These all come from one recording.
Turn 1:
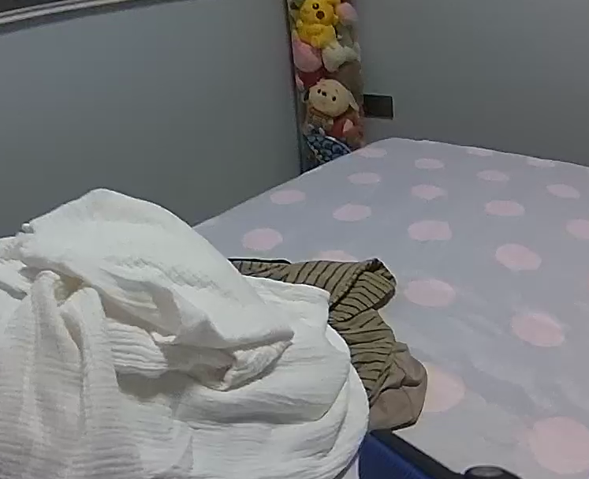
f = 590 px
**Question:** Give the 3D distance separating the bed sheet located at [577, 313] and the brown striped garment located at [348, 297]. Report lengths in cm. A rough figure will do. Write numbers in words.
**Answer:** Twenty-eight centimetres.

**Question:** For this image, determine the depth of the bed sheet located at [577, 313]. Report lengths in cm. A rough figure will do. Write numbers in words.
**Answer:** Sixty-four centimetres.

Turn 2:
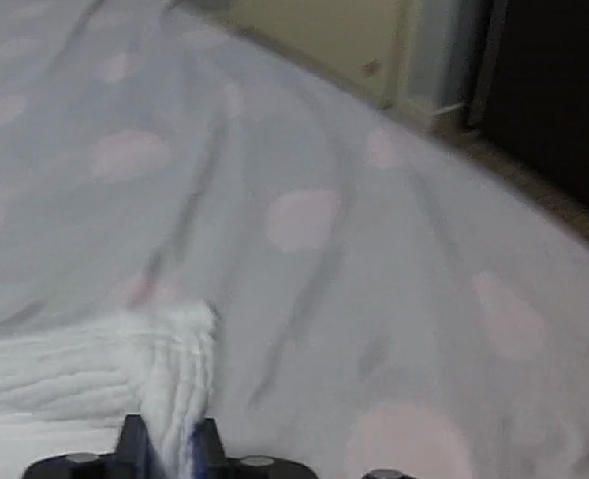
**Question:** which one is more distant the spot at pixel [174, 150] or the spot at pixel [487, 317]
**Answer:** The spot at pixel [174, 150].

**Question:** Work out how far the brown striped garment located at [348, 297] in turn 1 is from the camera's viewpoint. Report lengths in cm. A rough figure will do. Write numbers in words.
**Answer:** Sixty-four centimetres.

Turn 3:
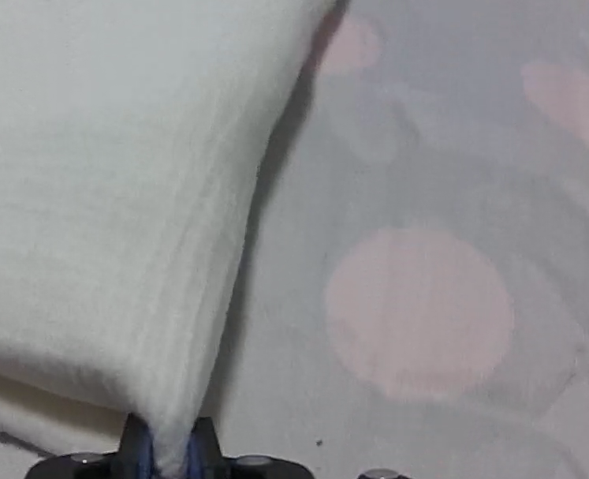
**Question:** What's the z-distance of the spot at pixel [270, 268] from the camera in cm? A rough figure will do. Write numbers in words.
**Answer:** Twenty-two centimetres.

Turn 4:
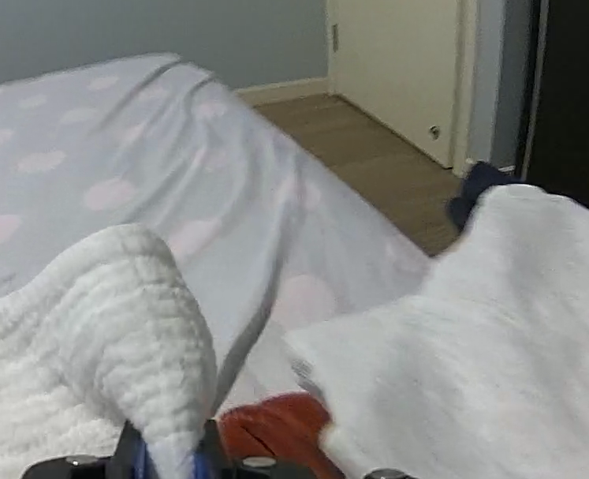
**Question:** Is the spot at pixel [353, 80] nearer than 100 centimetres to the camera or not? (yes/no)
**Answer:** No.

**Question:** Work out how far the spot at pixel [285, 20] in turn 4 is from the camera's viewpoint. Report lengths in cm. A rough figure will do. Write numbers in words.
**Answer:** One hundred ninety-one centimetres.

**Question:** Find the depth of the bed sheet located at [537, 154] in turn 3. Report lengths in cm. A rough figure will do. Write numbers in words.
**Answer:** Twenty-seven centimetres.

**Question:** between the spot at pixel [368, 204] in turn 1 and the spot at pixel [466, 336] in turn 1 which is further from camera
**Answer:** The spot at pixel [368, 204] in turn 1.

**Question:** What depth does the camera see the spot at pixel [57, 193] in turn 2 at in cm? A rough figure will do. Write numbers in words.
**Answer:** Thirty-nine centimetres.

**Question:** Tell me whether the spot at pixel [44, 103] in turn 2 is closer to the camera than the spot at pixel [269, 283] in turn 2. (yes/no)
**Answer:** No.

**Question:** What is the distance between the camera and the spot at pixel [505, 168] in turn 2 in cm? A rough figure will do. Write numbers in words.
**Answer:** One hundred thirty-three centimetres.

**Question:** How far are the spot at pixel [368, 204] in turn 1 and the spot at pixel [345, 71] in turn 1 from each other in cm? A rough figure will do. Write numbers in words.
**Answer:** One hundred twenty-three centimetres.

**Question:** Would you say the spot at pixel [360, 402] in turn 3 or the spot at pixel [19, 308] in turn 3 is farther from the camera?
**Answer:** The spot at pixel [360, 402] in turn 3.

